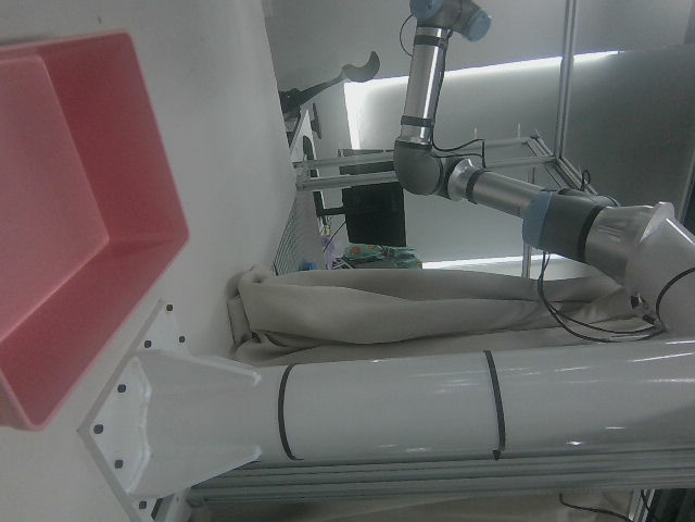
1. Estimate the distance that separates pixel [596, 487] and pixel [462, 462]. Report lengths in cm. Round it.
roughly 19 centimeters
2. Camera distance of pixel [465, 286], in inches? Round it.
roughly 42 inches
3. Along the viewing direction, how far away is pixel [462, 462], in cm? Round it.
roughly 72 centimeters
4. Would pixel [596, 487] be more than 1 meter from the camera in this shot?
nope
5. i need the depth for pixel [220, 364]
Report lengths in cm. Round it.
roughly 63 centimeters
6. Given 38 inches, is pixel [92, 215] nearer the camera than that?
yep
